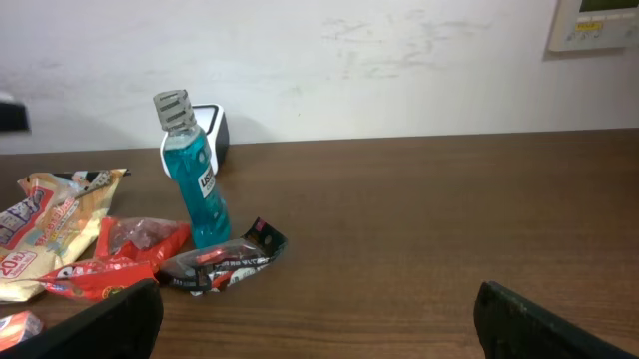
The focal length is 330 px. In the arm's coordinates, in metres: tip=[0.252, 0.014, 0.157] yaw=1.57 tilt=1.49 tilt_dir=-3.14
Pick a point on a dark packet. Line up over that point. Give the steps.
Dark packet: pixel (210, 268)
Spot straight below the gripper: below the picture
Offset right in the picture ≈ -0.115 m
Offset up in the picture ≈ 0.161 m
Picture right, in the arm's axes = (cos(yaw), sin(yaw)) = (cos(1.57), sin(1.57)) = (0.001, 1.000)
Picture up, in the arm's axes = (-sin(yaw), cos(yaw)) = (-1.000, 0.001)
Move = offset right * picture right + offset up * picture up = -0.115 * (0.001, 1.000) + 0.161 * (-1.000, 0.001) = (-0.161, -0.115) m
Goal = tip + move = (0.252, 0.014) + (-0.161, -0.115) = (0.091, -0.101) m
Distance to move = sqrt((-0.161)^2 + (-0.115)^2) = 0.198 m
Lined up before moving (within 0.02 m)? 0.198 >= 0.02, so no
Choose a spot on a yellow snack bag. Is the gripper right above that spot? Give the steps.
Yellow snack bag: pixel (50, 225)
Spot straight below the gripper: below the picture
Offset right in the picture ≈ -0.318 m
Offset up in the picture ≈ 0.227 m
Picture right, in the arm's axes = (cos(yaw), sin(yaw)) = (cos(1.57), sin(1.57)) = (0.001, 1.000)
Picture up, in the arm's axes = (-sin(yaw), cos(yaw)) = (-1.000, 0.001)
Move = offset right * picture right + offset up * picture up = -0.318 * (0.001, 1.000) + 0.227 * (-1.000, 0.001) = (-0.227, -0.318) m
Goal = tip + move = (0.252, 0.014) + (-0.227, -0.318) = (0.025, -0.304) m
Distance to move = sqrt((-0.227)^2 + (-0.318)^2) = 0.391 m
Lined up (within 0.02 m)? 0.391 >= 0.02, so no
